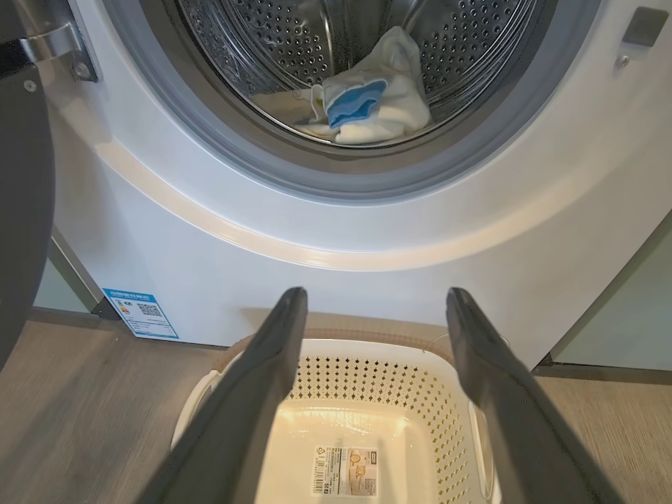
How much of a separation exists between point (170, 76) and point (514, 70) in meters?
0.262

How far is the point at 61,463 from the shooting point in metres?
0.487

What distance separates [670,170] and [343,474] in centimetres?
47.6

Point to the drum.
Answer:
(483, 50)

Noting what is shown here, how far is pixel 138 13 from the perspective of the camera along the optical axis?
25.4 centimetres

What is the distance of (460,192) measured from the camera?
1.044 feet

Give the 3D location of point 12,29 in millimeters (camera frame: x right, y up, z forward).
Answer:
(-202, 139, 231)

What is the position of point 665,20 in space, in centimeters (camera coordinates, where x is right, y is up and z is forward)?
(20.9, 14.9, 19.4)

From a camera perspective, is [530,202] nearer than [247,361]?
No

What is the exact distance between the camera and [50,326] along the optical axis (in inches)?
25.25

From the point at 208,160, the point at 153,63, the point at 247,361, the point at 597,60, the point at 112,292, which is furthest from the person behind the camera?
the point at 112,292

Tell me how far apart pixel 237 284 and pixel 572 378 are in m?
0.533

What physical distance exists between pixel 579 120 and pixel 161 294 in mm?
490

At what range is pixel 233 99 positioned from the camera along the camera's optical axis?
1.135ft

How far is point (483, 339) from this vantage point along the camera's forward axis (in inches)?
3.03

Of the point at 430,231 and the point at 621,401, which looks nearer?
the point at 430,231

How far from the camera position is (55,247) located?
0.446 m

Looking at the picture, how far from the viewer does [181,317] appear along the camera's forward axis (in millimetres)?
515
